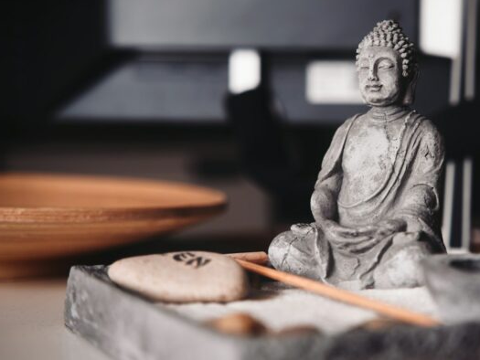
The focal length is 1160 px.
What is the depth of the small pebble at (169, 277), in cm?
37.3
